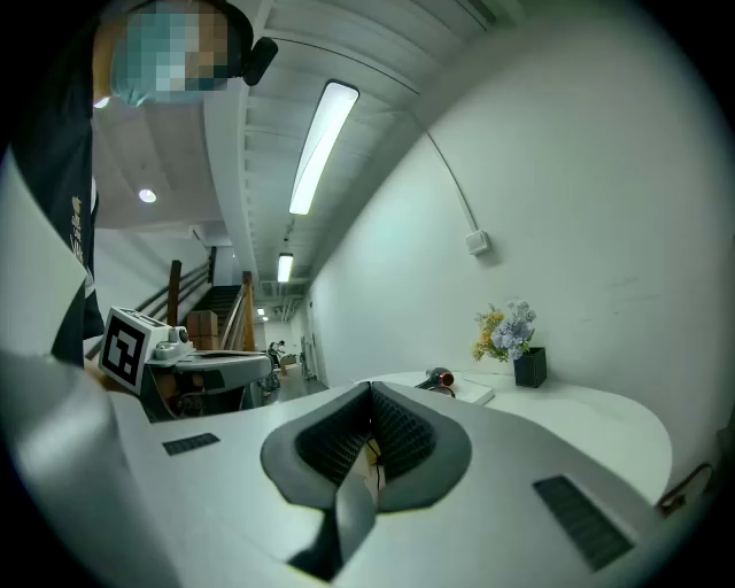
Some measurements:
Is the hair dryer nearer to the camera than the spot at pixel <446, 233>, or the other way round?
hair dryer

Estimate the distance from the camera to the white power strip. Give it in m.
Not in the image

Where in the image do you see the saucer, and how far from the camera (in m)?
Not in frame

